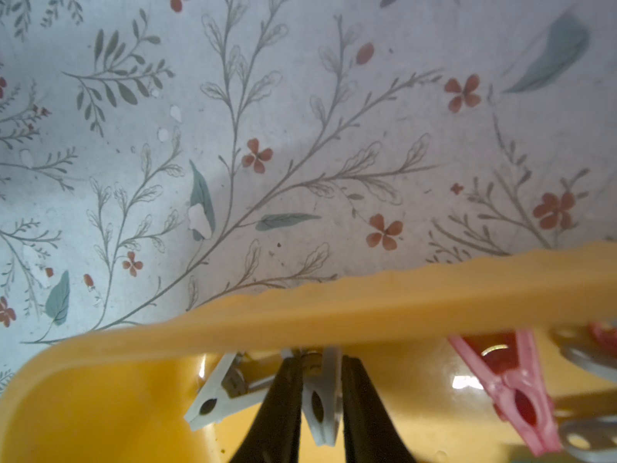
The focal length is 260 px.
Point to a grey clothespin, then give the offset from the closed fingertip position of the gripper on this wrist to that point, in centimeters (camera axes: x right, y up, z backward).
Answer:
(324,401), offset (0.1, -0.9, 0.0)

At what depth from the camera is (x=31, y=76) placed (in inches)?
5.87

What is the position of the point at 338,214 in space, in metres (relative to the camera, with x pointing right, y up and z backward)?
(0.013, 0.007, -0.108)

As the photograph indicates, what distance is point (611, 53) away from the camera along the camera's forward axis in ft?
0.254

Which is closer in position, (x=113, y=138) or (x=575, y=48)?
(x=575, y=48)

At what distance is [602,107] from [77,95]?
0.229 meters

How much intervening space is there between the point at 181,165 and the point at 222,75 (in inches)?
1.72

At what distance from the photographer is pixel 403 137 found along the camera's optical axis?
98 mm

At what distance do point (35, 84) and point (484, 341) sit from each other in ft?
0.811

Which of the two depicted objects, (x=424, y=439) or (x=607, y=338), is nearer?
(x=607, y=338)

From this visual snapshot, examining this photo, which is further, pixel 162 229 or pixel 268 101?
pixel 162 229

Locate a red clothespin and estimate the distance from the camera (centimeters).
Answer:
(515, 385), 8.1 centimeters

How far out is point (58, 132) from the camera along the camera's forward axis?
0.148 meters

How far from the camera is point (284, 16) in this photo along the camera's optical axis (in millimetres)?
106

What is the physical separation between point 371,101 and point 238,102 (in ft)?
0.191

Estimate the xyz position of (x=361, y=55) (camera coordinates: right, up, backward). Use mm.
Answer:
(21, 64, -99)

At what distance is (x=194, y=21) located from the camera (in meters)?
0.118

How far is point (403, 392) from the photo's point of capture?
4.09 inches

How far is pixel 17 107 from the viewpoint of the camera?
0.507 feet
